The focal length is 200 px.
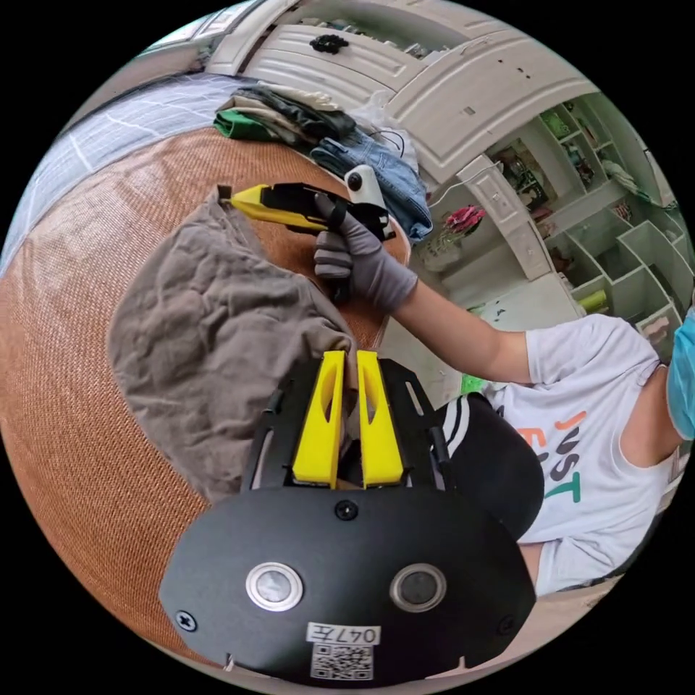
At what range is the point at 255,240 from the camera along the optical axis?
0.772m

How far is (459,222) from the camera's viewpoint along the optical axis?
2.797m

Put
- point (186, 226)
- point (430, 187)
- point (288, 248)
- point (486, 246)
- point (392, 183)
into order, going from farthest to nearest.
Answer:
point (486, 246)
point (430, 187)
point (392, 183)
point (288, 248)
point (186, 226)

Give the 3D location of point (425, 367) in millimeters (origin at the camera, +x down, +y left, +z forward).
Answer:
(296, -1680, 4369)

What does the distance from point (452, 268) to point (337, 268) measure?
19.235ft

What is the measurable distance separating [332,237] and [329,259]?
0.285 ft

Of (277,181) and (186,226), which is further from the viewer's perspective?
(277,181)

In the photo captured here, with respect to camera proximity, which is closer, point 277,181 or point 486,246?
point 277,181

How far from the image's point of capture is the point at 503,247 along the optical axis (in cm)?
357.3

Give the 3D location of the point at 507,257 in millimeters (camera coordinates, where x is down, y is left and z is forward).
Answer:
(-2270, -3706, 3623)

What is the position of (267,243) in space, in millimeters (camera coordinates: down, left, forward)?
(-509, 381, 816)

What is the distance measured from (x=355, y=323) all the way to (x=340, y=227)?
1.465 ft

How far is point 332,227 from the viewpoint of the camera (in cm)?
69.4

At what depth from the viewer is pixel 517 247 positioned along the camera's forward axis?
2.832m

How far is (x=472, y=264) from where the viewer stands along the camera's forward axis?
4.665m

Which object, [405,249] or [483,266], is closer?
[405,249]

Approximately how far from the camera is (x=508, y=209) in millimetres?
2278

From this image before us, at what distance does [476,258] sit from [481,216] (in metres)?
2.295

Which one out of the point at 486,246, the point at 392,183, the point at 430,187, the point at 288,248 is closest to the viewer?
the point at 288,248

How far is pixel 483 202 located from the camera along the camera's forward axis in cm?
242.7

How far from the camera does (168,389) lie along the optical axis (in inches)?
17.82

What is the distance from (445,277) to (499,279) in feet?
5.914

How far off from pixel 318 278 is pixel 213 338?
53.4 cm
